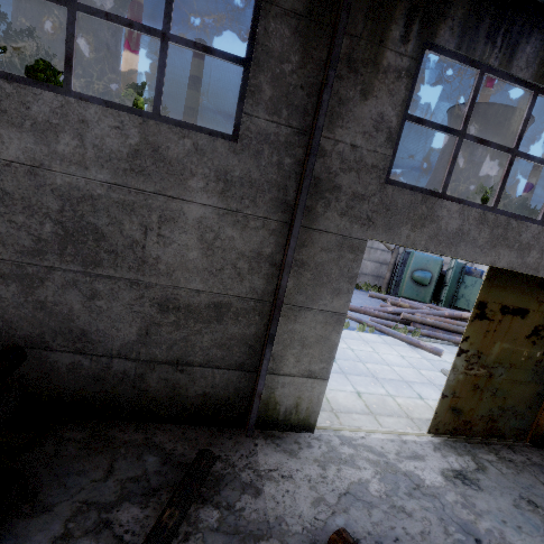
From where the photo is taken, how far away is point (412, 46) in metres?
5.52

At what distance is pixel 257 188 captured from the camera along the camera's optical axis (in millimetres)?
5626

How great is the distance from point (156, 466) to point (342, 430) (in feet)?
12.0

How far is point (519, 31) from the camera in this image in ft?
18.7

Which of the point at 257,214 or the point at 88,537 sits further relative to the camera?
the point at 257,214

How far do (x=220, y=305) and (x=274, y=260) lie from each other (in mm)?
1152

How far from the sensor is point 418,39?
18.1 feet

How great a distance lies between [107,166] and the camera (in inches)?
207

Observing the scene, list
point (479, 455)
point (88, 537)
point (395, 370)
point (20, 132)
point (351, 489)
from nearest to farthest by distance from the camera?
point (88, 537)
point (20, 132)
point (351, 489)
point (479, 455)
point (395, 370)

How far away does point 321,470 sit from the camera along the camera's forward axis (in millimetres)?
5785

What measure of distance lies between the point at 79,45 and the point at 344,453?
340 feet

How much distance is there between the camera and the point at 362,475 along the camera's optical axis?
5.86 meters

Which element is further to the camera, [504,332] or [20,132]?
[504,332]

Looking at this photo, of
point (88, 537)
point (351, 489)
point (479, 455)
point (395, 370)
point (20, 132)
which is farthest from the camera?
point (395, 370)

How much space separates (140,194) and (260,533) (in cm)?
492

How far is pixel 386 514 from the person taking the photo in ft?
16.7

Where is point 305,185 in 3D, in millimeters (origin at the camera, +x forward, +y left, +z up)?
(5473, -520, 1267)

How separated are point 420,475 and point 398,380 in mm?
4348

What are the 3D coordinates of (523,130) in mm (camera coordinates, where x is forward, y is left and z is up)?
(6137, -4312, 2397)

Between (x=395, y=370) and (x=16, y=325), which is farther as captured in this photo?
(x=395, y=370)

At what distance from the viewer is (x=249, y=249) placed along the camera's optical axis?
5.80 metres

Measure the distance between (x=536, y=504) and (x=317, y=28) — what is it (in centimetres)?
867

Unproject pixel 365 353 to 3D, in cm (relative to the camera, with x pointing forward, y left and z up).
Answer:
(1196, -322, -284)
